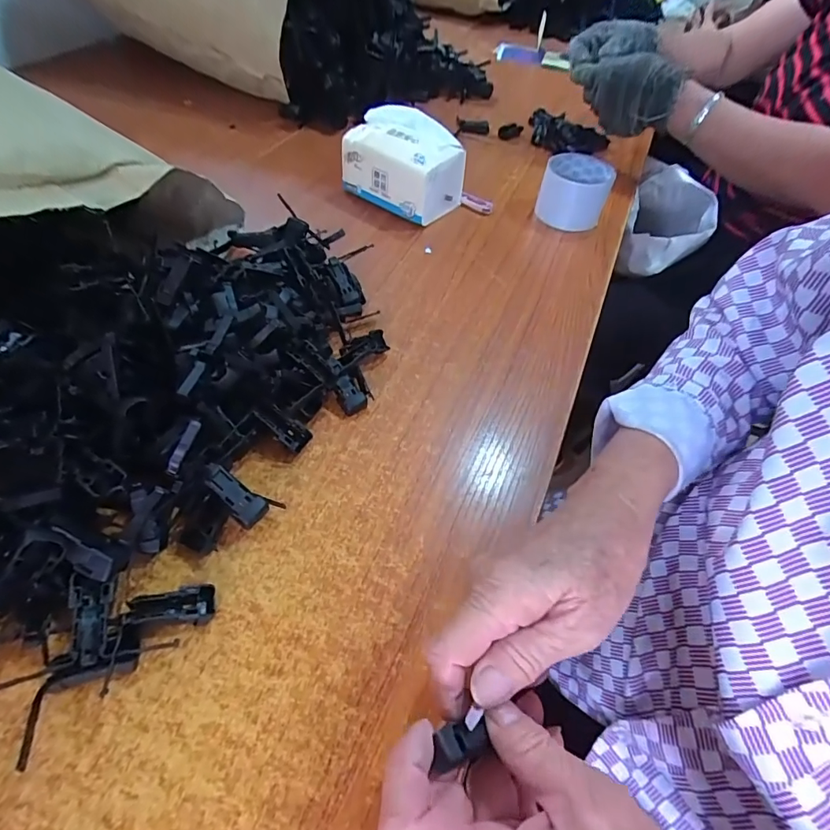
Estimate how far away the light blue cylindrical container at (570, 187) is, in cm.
60.1
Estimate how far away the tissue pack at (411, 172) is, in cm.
57.9
